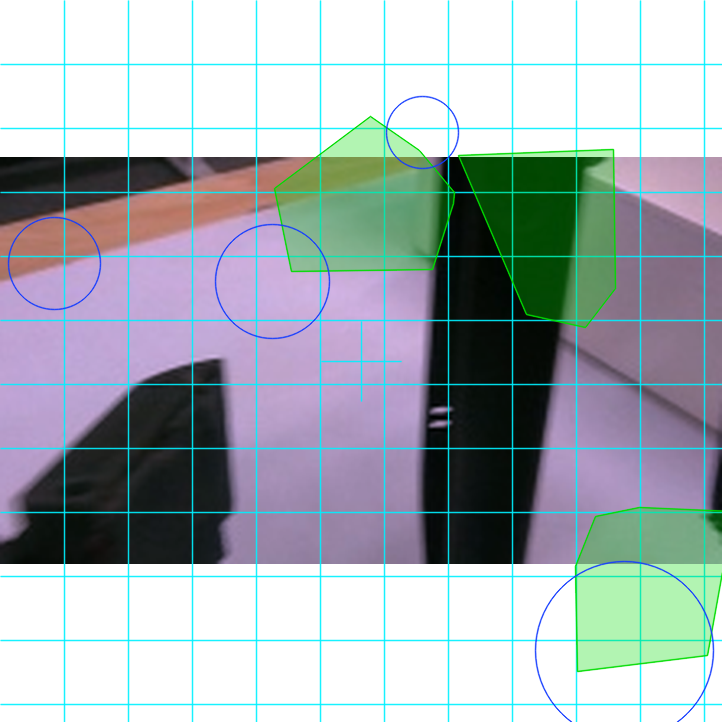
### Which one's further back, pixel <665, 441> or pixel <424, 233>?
pixel <424, 233>

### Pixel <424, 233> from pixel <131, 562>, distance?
0.375 m

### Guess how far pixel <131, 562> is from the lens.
0.069 m

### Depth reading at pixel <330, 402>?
0.331 m

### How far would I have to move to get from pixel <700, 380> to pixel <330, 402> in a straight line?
0.175 m

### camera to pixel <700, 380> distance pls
0.323 m

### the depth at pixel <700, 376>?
0.322 m

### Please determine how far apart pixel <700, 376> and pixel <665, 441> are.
0.035 m

